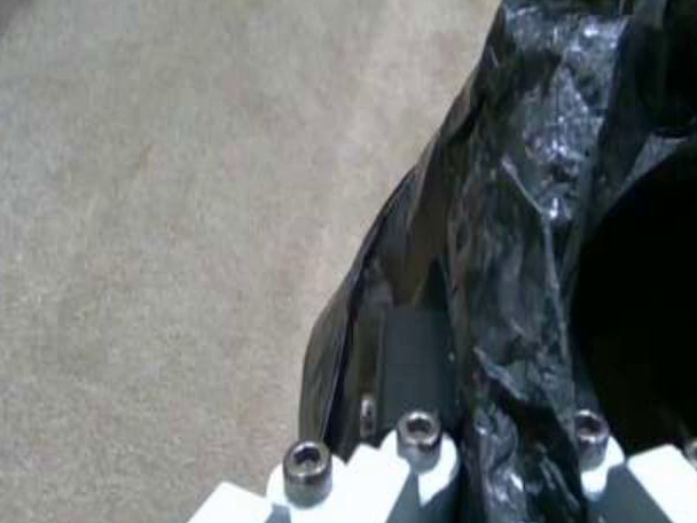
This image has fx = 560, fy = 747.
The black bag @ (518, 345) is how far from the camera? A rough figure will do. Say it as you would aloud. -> Nine centimetres
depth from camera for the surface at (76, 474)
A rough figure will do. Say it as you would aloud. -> Forty-one centimetres
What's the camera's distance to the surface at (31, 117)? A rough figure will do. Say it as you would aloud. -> Fifty-three centimetres
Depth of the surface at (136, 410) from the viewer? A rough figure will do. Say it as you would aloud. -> Forty-four centimetres
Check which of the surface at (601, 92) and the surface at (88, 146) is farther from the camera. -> The surface at (88, 146)
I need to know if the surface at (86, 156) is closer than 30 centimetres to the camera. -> No
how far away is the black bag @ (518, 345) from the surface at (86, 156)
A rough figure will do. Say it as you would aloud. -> Fifty-two centimetres
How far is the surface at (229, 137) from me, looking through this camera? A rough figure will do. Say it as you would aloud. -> Fifty-nine centimetres
